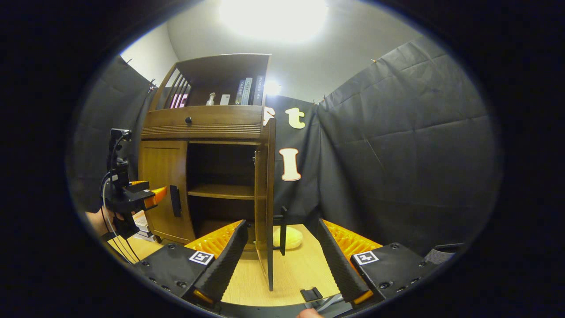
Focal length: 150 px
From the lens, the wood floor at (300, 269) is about 433 millimeters away.
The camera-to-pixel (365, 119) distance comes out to 737 millimeters.
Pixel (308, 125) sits 1479 millimeters from the camera.
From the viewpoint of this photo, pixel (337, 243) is 93 millimeters away.
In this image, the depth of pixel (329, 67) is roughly 1375 millimeters.
